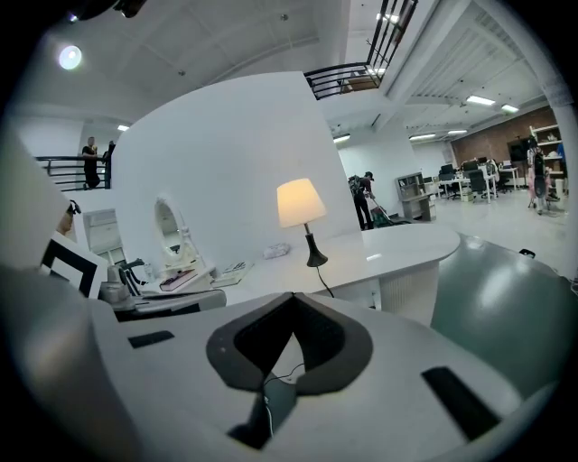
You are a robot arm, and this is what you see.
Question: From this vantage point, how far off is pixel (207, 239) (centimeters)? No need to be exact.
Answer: 112

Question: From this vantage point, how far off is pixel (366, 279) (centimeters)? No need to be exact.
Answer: 38

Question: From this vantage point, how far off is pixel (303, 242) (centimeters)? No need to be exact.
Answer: 93

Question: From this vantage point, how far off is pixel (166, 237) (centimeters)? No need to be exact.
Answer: 131

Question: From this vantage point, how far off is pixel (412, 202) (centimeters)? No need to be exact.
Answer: 271

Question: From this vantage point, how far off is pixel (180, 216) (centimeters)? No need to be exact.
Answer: 114

